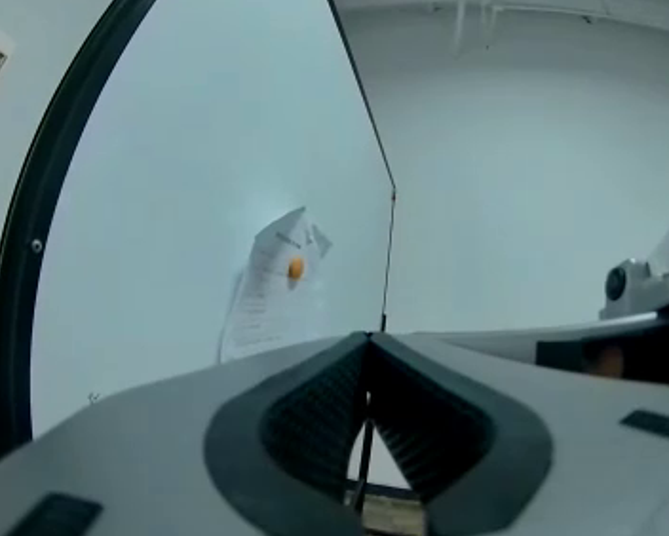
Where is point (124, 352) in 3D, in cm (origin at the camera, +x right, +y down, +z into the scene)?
(-12.9, 5.8, 16.5)

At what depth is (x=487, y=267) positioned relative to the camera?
1446 millimetres

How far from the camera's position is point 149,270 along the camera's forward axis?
0.18 metres

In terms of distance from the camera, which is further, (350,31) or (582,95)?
(350,31)

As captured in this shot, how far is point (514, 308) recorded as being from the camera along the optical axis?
139.7cm

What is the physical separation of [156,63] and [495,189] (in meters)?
1.70

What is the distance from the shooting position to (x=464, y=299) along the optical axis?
147.6 cm

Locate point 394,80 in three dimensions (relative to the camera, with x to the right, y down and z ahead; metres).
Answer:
(0.404, -1.279, 1.665)

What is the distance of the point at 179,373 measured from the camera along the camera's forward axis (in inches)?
8.36

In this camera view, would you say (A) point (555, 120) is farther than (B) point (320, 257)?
Yes

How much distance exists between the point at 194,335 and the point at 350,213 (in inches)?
17.22

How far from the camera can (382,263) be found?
1.11 m

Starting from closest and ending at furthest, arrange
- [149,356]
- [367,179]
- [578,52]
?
1. [149,356]
2. [367,179]
3. [578,52]

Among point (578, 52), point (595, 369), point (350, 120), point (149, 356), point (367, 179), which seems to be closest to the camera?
point (595, 369)

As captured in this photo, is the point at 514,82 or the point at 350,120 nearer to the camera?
the point at 350,120

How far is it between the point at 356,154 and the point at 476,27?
6.726 feet

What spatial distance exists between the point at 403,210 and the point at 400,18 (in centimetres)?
166.4

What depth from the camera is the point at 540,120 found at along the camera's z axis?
1.37 m

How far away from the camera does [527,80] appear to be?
1397mm

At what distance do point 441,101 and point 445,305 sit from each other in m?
1.28

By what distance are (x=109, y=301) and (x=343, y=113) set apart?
1.562 ft

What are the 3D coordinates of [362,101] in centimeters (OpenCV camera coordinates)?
(6.1, -38.9, 59.7)

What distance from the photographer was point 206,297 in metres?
0.23
